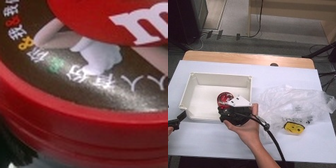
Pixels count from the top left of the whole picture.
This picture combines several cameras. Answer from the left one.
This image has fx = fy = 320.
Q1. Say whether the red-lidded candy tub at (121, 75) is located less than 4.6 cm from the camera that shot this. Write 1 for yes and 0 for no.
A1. 0

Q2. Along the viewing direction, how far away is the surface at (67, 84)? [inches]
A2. 2.4

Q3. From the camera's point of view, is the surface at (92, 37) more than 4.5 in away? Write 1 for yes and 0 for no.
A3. 0

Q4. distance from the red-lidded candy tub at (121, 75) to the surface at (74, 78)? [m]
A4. 0.009

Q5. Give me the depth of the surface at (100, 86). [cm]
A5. 6.1

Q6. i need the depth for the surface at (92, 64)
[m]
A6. 0.065

